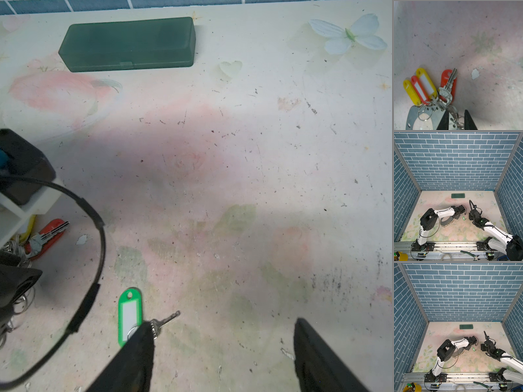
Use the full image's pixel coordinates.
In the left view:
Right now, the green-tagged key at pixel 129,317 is 14.7 cm from the gripper tips.
